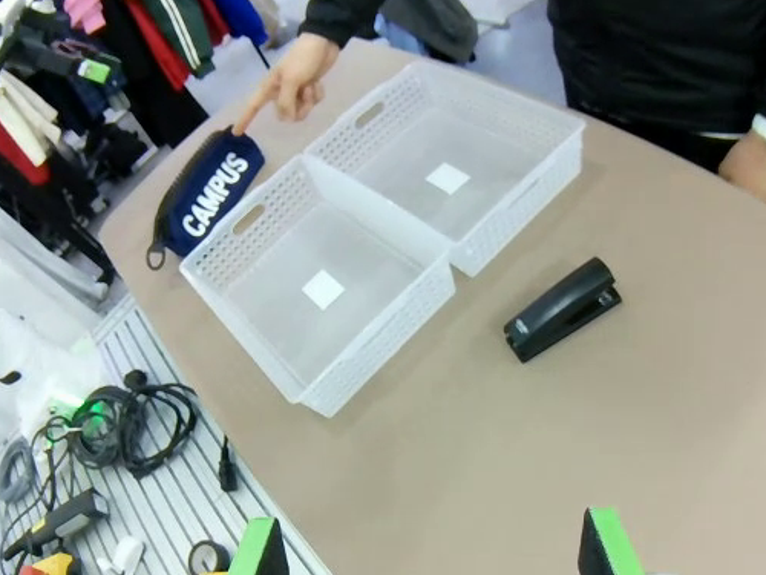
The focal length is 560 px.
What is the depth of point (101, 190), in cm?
276.9
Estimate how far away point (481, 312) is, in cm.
57.0
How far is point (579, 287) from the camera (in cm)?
49.3
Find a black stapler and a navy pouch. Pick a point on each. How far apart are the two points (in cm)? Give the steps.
Black stapler: at (585, 295), depth: about 49.3 cm
Navy pouch: at (218, 174), depth: about 75.9 cm
Difference across the image: about 50.8 cm
Depth difference = 75.9 - 49.3 = 26.6 cm
Distance = sqrt(difference across the image^2 + depth difference^2) = sqrt(50.8^2 + 26.6^2) = 57.3 cm
